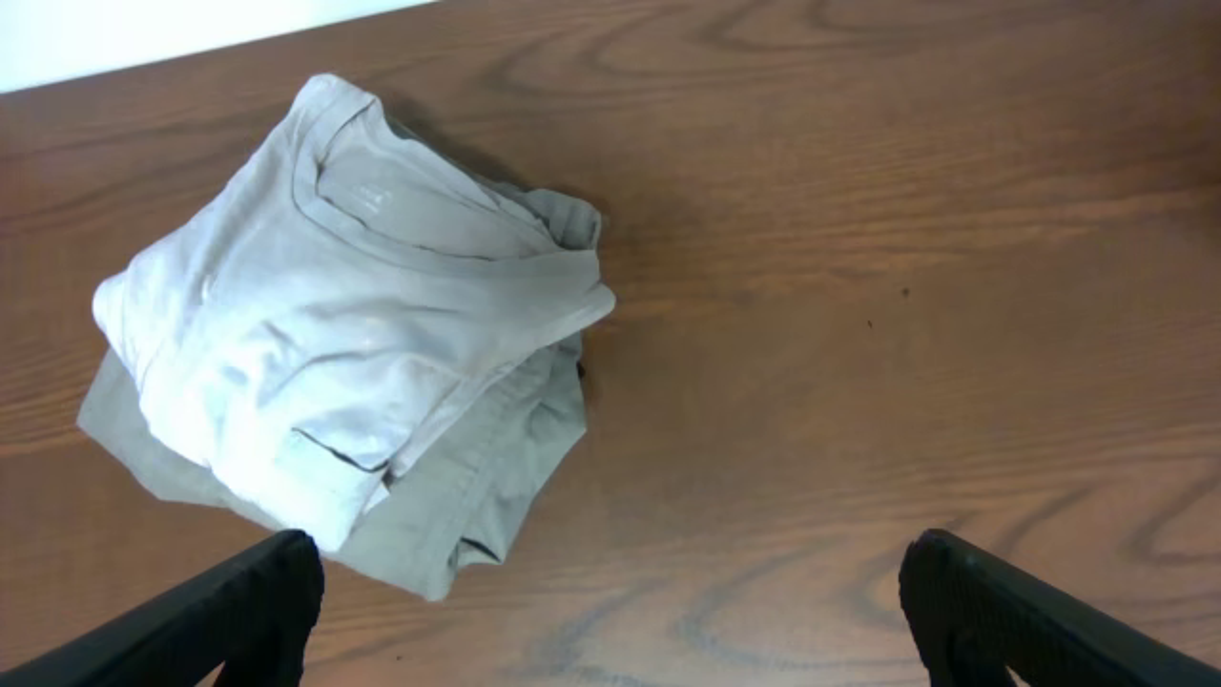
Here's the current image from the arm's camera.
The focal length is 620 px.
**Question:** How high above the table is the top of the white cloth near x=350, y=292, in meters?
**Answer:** 0.177 metres

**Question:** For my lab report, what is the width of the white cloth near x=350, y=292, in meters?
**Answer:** 0.204 metres

